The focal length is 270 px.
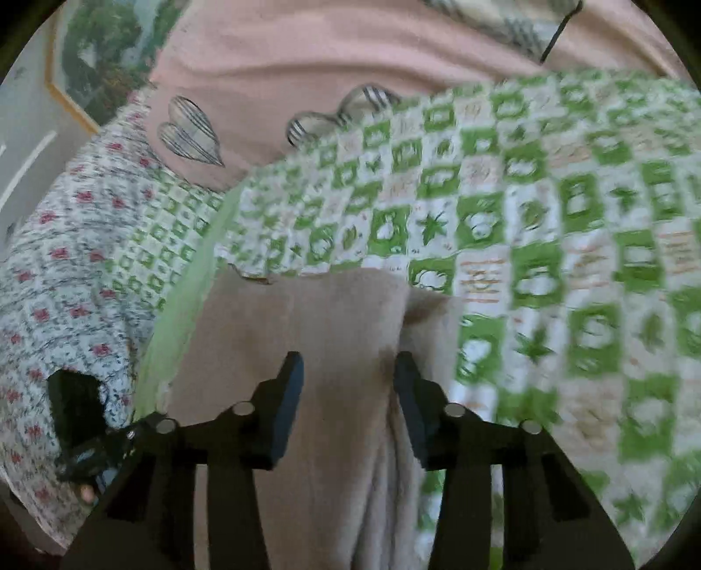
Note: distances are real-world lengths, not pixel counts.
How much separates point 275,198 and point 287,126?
12.3cm

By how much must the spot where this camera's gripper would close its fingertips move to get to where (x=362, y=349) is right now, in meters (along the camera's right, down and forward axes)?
(0.006, -0.007, 0.007)

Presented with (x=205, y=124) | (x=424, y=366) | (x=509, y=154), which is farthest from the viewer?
(x=205, y=124)

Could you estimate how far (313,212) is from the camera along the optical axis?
12.10 inches

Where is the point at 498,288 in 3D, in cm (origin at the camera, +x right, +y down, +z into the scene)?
(10.0, -0.2, 16.0)

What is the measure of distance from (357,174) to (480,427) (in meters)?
0.282

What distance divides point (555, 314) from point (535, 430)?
9.8 cm

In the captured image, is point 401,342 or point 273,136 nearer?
point 401,342

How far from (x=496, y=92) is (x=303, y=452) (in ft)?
1.181

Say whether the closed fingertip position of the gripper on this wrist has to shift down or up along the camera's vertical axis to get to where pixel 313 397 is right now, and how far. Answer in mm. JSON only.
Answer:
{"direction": "down", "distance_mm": 21}

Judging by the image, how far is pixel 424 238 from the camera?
0.664ft

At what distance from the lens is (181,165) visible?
0.541 meters

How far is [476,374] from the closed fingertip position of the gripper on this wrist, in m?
0.081

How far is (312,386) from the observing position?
0.463ft

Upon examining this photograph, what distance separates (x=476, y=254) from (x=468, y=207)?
40mm

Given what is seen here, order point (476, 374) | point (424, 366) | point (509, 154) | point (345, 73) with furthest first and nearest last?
1. point (345, 73)
2. point (509, 154)
3. point (476, 374)
4. point (424, 366)

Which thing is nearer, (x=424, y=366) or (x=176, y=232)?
(x=424, y=366)

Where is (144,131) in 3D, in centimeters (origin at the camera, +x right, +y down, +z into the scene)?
(-53.3, -41.7, 46.5)

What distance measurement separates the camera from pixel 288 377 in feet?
0.317

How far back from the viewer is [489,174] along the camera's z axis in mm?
185

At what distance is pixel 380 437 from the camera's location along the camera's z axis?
0.368 ft

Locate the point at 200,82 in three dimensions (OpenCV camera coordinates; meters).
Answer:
(-0.249, -0.351, 0.302)

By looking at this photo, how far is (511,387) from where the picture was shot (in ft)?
0.426

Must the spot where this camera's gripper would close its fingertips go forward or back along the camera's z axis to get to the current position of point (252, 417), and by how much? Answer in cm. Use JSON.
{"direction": "back", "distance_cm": 5.6}

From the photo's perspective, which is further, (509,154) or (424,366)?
(509,154)

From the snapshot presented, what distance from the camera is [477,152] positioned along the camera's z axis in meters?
0.201

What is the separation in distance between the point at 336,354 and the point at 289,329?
0.044 m
